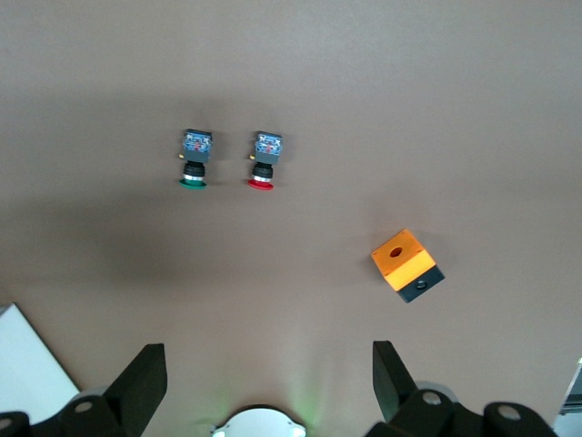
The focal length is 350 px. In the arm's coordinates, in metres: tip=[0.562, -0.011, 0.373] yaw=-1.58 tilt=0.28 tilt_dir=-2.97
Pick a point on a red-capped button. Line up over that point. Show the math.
Red-capped button: at (265, 159)
Spot straight below the gripper: (269, 165)
Offset right in the picture ≈ -0.006 m
Offset up in the picture ≈ 0.010 m
Picture right, in the arm's axes = (cos(yaw), sin(yaw)) = (cos(-1.58), sin(-1.58)) = (-0.009, -1.000)
Picture up, in the arm's axes = (-sin(yaw), cos(yaw)) = (1.000, -0.009)
Move = offset right · picture right + offset up · picture up = -0.006 · (-0.009, -1.000) + 0.010 · (1.000, -0.009) = (0.010, 0.006) m
Target = tip + move = (0.562, -0.011) + (0.010, 0.006) = (0.572, -0.005) m
Length of the move = √(0.010² + 0.006²) = 0.012 m
Already lined up (within 0.02 m)? 0.012 < 0.02, so yes
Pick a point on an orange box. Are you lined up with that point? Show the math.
Orange box: at (406, 264)
Spot straight below the gripper: (269, 165)
Offset right in the picture ≈ 0.194 m
Offset up in the picture ≈ -0.138 m
Picture right, in the arm's axes = (cos(yaw), sin(yaw)) = (cos(-1.58), sin(-1.58)) = (-0.009, -1.000)
Picture up, in the arm's axes = (-sin(yaw), cos(yaw)) = (1.000, -0.009)
Move = offset right · picture right + offset up · picture up = 0.194 · (-0.009, -1.000) + (-0.138) · (1.000, -0.009) = (-0.140, -0.193) m
Target = tip + move = (0.562, -0.011) + (-0.140, -0.193) = (0.422, -0.204) m
Length of the move = √((-0.140)² + (-0.193)²) = 0.238 m
Lined up (within 0.02 m)? 0.238 ≥ 0.02, so no
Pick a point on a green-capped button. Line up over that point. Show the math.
Green-capped button: at (195, 157)
Spot straight below the gripper: (269, 165)
Offset right in the picture ≈ -0.100 m
Offset up in the picture ≈ 0.016 m
Picture right, in the arm's axes = (cos(yaw), sin(yaw)) = (cos(-1.58), sin(-1.58)) = (-0.009, -1.000)
Picture up, in the arm's axes = (-sin(yaw), cos(yaw)) = (1.000, -0.009)
Move = offset right · picture right + offset up · picture up = -0.100 · (-0.009, -1.000) + 0.016 · (1.000, -0.009) = (0.017, 0.100) m
Target = tip + move = (0.562, -0.011) + (0.017, 0.100) = (0.579, 0.089) m
Length of the move = √(0.017² + 0.100²) = 0.101 m
Already lined up (within 0.02 m)? 0.101 ≥ 0.02, so no
